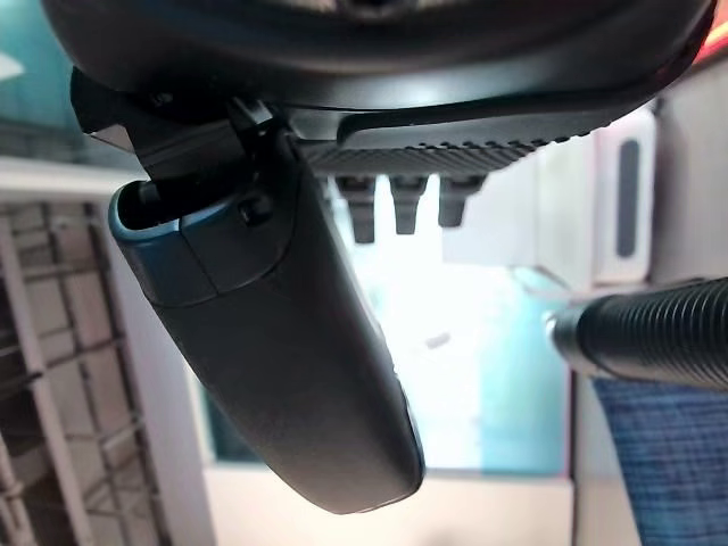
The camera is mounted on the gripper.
[INFO] the surface at x=648, y=298 camera depth: 99 millimetres
[INFO] far object the surface at x=644, y=125 vs the surface at x=304, y=221: the surface at x=644, y=125
[INFO] closer: the surface at x=689, y=354 or the surface at x=501, y=30: the surface at x=501, y=30
